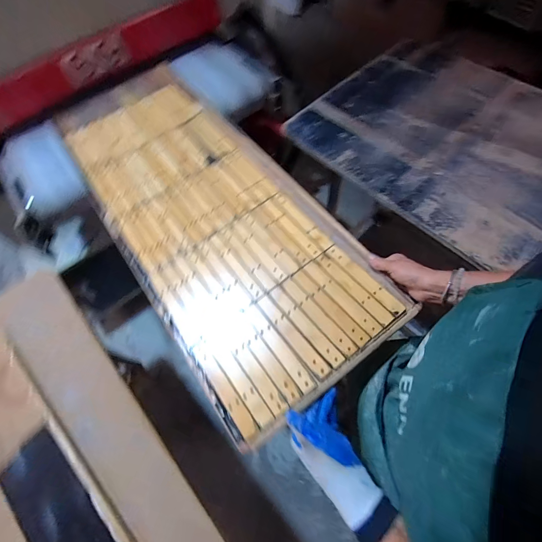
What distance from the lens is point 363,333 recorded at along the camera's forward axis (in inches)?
20.39

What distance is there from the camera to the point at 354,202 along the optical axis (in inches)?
63.44

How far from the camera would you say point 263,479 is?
4.073 feet

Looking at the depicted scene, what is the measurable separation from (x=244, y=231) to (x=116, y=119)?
555 millimetres

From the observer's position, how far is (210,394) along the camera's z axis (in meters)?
0.504

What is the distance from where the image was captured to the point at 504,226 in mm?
666

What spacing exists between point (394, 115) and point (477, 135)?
0.753 ft

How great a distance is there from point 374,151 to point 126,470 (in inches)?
37.56

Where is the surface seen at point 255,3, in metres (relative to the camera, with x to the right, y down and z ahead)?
(-0.060, -1.043, 1.132)

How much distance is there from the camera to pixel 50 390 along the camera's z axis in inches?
25.69

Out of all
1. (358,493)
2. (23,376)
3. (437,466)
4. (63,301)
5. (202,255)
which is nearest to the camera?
(437,466)

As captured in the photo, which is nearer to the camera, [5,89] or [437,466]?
[437,466]

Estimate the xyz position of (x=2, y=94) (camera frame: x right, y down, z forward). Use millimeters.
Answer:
(-784, -515, 848)

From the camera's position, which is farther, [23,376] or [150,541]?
[23,376]

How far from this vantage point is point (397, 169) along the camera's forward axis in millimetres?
760

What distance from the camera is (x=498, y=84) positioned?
870 millimetres

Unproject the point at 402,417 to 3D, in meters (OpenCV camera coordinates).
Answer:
(0.150, 0.167, 0.331)

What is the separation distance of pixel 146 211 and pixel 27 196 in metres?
0.426

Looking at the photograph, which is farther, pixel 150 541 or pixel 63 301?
pixel 63 301

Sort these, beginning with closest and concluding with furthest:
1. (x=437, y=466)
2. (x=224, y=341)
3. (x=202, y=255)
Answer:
(x=437, y=466) < (x=224, y=341) < (x=202, y=255)

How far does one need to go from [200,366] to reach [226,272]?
0.188 meters

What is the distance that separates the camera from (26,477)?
577 millimetres

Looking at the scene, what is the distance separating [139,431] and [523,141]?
1.186 metres
